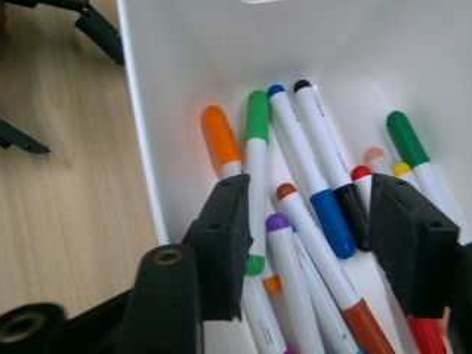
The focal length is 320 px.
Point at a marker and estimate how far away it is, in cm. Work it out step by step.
Position in the image: (323, 194)
Edges: (270, 88), (349, 257)
Apparent size = √((349 − 270)² + (257 − 88)²) = 187 px
Actual size ≈ 13.2 cm
Distance = focal length × actual size ÷ apparent size = 320 × 13.2 ÷ 187 = 22.6 cm
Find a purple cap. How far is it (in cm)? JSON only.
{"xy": [277, 222], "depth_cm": 20.4}
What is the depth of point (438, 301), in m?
0.074
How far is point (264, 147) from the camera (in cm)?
22.2
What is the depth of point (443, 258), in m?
0.070
